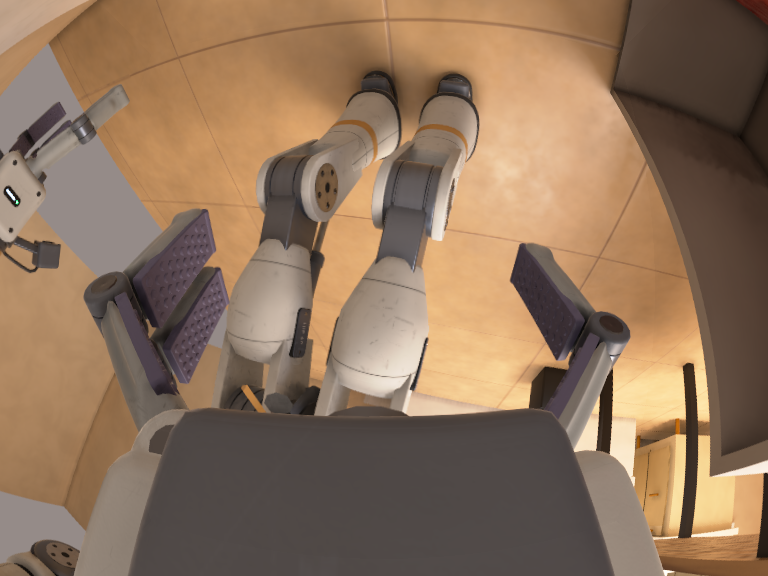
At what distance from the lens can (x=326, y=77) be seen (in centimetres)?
68.6

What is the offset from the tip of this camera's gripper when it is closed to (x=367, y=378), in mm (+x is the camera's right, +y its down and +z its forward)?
(-10, 105, 216)

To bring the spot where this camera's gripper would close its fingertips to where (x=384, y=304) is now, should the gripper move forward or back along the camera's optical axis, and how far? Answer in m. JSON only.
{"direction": "forward", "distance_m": 0.221}

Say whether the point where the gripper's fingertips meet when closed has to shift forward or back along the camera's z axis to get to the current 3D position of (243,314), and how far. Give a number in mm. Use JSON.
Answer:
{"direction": "forward", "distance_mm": 247}

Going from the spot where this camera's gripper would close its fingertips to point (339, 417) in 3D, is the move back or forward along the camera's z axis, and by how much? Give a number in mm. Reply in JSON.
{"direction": "back", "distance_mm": 109}

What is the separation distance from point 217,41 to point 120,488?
958 mm

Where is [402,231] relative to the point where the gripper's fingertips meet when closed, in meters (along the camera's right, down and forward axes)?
(0.027, -0.052, 0.250)

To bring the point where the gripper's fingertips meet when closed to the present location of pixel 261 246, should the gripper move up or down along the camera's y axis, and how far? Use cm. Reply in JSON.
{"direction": "up", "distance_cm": 4.1}

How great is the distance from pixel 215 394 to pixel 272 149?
0.758m

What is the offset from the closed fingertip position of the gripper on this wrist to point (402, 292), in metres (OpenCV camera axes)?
(0.026, 0.016, 0.229)

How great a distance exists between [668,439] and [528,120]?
98.25 inches

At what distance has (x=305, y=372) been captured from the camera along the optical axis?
45.0 cm

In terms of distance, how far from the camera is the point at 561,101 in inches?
22.66

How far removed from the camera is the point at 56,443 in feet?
7.440

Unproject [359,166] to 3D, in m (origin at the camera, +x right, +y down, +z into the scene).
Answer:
(-0.040, -0.199, 0.540)

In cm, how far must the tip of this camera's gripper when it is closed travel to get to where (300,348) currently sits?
31.3

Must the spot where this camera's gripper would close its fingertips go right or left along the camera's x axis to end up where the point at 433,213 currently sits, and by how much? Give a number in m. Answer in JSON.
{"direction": "right", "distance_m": 0.062}

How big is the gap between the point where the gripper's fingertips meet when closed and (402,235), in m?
0.255

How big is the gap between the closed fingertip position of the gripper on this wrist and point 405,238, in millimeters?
254

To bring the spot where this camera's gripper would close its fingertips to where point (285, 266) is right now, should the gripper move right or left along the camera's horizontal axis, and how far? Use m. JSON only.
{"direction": "left", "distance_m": 0.112}
